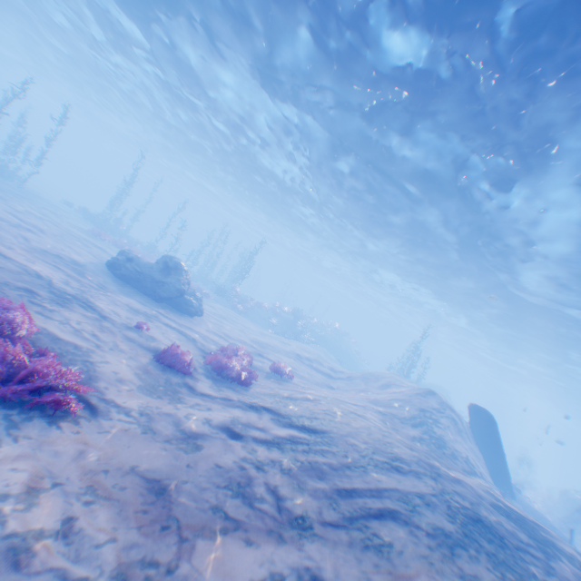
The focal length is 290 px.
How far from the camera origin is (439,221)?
18.3 meters

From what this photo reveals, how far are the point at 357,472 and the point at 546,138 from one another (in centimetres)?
1238

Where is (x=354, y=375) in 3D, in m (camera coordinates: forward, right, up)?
(18.27, 4.02, -5.34)

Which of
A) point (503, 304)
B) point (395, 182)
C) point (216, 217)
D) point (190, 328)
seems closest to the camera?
point (190, 328)

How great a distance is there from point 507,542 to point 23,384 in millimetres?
7542

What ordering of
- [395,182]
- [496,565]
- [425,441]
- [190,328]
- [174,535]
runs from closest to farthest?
[174,535]
[496,565]
[425,441]
[190,328]
[395,182]

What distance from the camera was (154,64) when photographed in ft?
67.2

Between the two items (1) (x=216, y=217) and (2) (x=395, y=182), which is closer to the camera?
(2) (x=395, y=182)

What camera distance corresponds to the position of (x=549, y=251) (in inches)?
599

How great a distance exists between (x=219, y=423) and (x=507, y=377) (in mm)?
61633

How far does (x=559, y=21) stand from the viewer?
23.7ft

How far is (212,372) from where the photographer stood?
30.8 feet

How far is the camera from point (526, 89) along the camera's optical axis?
29.6 feet

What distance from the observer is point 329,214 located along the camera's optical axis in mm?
27828

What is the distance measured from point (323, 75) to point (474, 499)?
1555 centimetres

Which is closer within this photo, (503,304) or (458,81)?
(458,81)

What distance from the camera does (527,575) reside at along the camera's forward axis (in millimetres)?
3971

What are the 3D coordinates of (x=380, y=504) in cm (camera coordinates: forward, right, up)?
(454, 141, -334)

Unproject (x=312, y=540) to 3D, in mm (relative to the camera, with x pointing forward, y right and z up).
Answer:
(3650, 279, -3143)

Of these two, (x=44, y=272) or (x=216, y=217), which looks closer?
(x=44, y=272)

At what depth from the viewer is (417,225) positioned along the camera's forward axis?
20.4 metres

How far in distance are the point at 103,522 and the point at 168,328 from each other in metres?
8.57

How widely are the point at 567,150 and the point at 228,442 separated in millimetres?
13907
